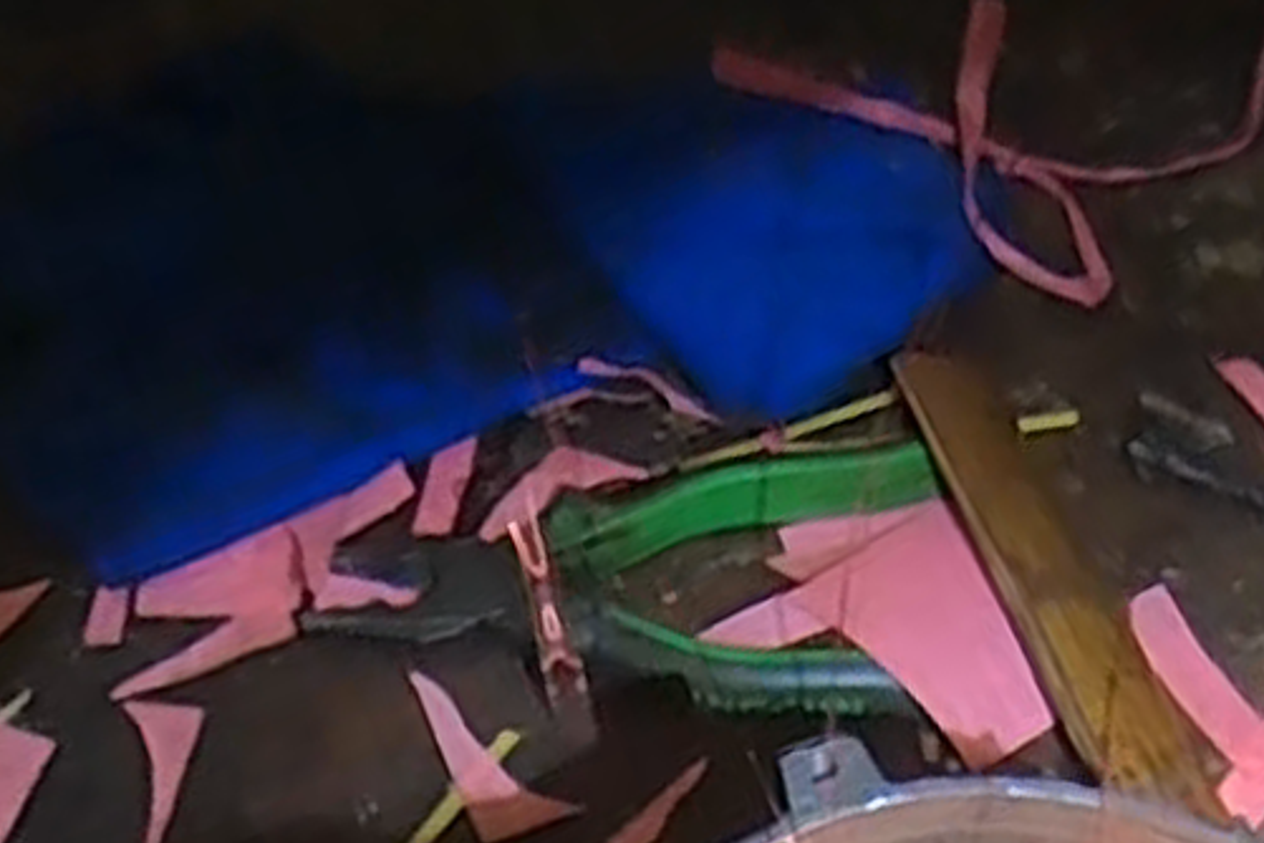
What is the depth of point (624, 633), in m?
0.489
